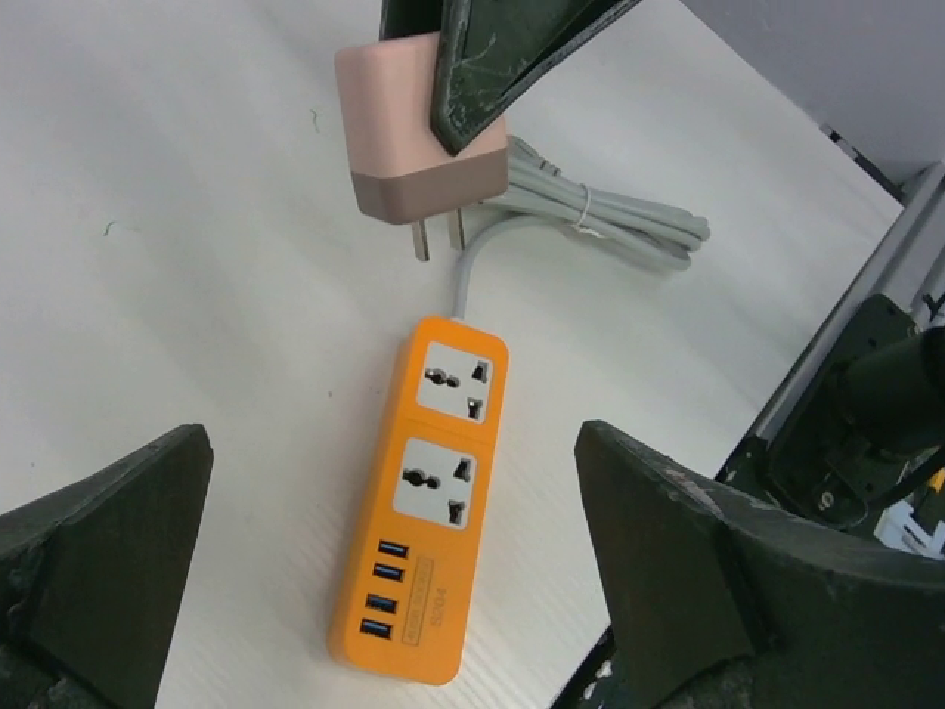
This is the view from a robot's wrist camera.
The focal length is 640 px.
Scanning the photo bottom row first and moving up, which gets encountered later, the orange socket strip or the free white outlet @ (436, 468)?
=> the free white outlet
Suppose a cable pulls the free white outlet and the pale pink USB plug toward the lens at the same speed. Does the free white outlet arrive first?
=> no
